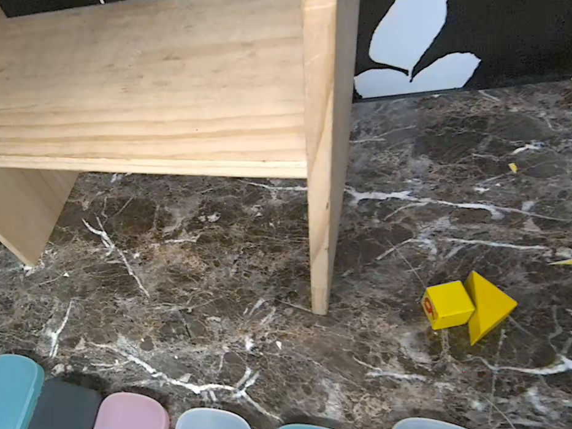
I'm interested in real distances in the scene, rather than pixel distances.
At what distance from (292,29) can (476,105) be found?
321 millimetres

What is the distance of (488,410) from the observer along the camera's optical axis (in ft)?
1.305

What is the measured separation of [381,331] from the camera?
43.9 cm

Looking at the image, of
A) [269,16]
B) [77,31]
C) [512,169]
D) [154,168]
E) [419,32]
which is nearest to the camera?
[154,168]

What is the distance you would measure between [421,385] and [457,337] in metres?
0.056

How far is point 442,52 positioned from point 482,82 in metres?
0.065

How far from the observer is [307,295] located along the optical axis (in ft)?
1.521

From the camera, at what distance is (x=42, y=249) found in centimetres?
51.0

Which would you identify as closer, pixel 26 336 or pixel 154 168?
pixel 154 168

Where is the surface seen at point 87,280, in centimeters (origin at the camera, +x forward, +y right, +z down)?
(48.4, -25.3, 7.9)

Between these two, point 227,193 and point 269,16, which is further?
point 227,193

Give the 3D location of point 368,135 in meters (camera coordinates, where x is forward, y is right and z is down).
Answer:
(0.582, 0.093, -0.089)

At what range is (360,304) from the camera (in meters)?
0.455

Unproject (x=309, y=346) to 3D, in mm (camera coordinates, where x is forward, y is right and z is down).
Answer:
(431, 20, 126)

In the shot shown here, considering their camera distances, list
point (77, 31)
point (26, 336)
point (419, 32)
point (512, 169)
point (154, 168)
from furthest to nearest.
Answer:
point (419, 32)
point (512, 169)
point (26, 336)
point (77, 31)
point (154, 168)

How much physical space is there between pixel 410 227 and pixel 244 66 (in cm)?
26.2

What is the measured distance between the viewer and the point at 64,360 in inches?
16.79

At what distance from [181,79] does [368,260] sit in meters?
0.268

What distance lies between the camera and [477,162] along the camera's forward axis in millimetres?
546

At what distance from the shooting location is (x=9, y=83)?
1.202 feet

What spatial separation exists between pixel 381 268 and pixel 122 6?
14.53 inches

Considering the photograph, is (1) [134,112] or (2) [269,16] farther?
(2) [269,16]

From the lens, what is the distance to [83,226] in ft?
1.751
